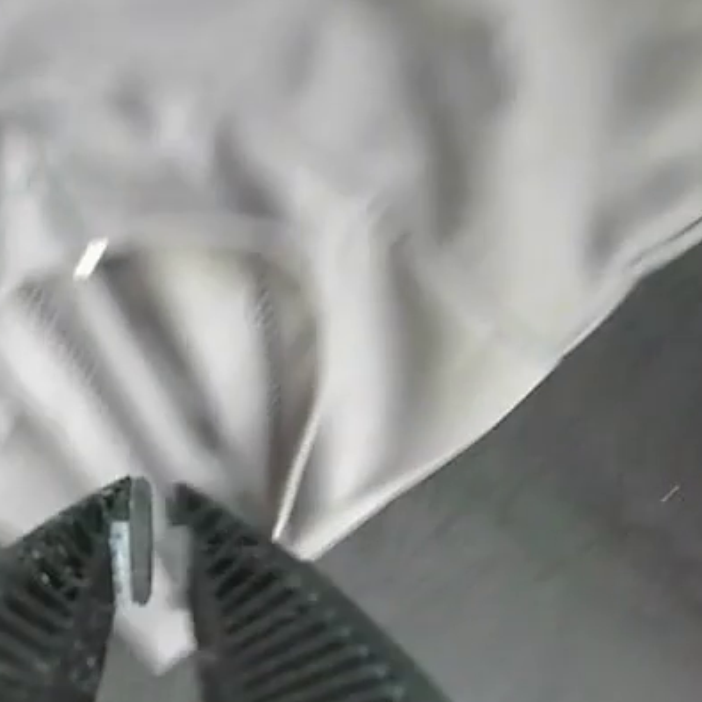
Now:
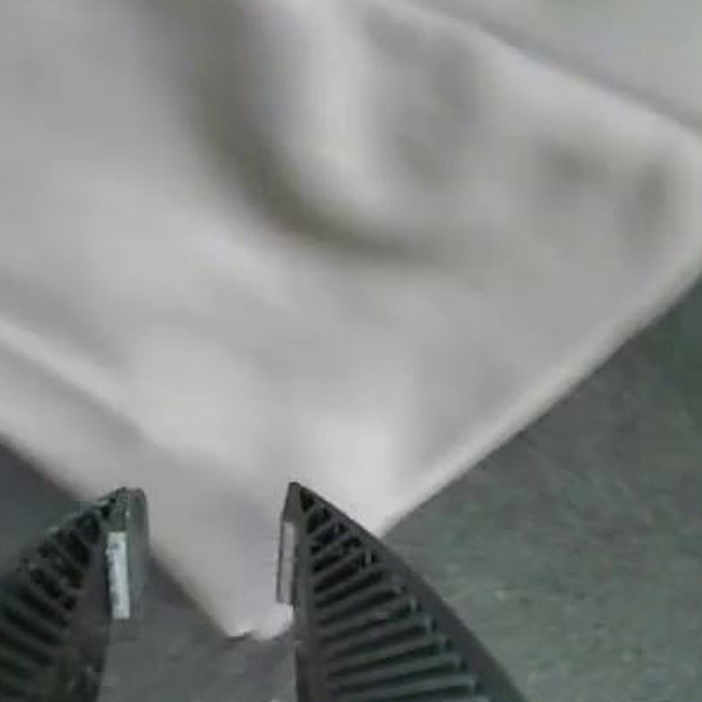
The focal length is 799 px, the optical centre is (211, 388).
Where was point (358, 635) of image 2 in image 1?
on the gripper
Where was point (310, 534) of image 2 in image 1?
on the gripper
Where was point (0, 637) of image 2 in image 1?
on the gripper
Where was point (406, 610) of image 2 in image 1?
on the gripper
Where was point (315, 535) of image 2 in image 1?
on the gripper
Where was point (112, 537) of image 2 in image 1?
on the gripper
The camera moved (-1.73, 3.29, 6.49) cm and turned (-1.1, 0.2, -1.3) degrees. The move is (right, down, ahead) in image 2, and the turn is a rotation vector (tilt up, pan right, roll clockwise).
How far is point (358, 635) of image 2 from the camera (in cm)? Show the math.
Match in image 1: it moves with the camera, so can't triangulate
Depth by eye ≈ 9.6 cm
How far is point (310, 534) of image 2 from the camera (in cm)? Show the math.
Match in image 1: it moves with the camera, so can't triangulate
Depth by eye ≈ 11.8 cm
